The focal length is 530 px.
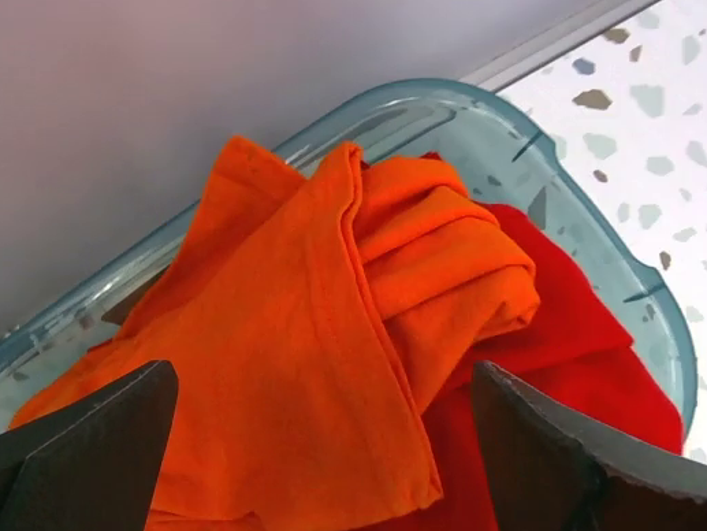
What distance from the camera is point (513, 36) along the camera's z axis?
0.37 m

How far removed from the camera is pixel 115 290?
0.28m

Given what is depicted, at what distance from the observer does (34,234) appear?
27.4cm

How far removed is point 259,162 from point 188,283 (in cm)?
7.2

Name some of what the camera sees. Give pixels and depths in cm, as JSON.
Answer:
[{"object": "orange t-shirt", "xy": [316, 349], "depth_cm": 19.0}]

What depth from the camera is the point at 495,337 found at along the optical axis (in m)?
0.20

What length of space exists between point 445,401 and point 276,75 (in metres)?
0.17

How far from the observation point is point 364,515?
17.5 centimetres

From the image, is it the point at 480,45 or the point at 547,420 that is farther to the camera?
the point at 480,45

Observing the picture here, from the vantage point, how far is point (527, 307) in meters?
0.18

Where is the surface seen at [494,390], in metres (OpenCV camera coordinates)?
(0.033, 0.030, 0.125)

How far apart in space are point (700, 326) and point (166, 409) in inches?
14.07

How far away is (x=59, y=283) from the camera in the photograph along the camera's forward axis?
1.124ft

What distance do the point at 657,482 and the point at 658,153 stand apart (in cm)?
36.8

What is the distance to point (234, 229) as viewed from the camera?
0.27 metres

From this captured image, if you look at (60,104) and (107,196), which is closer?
(60,104)

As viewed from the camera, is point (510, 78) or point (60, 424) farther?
point (510, 78)

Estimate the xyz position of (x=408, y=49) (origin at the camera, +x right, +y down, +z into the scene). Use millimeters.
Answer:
(31, -124, 310)
